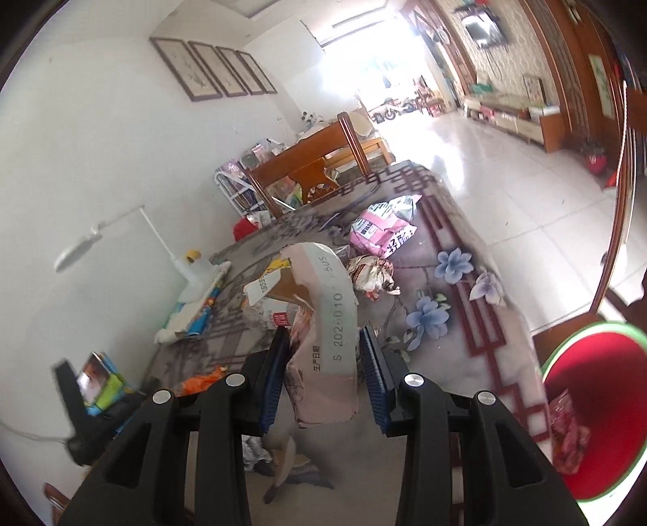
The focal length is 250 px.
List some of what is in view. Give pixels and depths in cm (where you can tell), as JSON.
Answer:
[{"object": "reddish wrapper", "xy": [566, 437]}, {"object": "crumpled paper wad", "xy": [372, 271], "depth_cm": 30.6}]

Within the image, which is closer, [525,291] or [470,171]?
[525,291]

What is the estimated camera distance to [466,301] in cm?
25.6

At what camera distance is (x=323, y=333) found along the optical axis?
0.299ft

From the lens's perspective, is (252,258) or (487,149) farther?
(487,149)

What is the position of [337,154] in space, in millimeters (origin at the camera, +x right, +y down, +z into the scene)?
(124, -1044, 2017)

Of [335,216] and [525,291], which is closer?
[335,216]

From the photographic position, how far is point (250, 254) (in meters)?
0.750

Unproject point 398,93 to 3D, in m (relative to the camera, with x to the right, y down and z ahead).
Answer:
(1.465, -3.515, 3.790)

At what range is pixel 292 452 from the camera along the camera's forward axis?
0.228 metres

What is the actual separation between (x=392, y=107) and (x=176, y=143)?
4542mm

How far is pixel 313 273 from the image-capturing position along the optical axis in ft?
0.320

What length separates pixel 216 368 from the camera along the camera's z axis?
41.5 cm

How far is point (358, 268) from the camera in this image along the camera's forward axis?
0.321 m

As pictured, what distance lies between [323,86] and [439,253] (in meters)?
3.713

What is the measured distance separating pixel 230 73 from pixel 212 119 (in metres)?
0.921

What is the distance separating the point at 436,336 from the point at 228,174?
1.242m

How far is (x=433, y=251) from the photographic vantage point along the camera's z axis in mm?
345
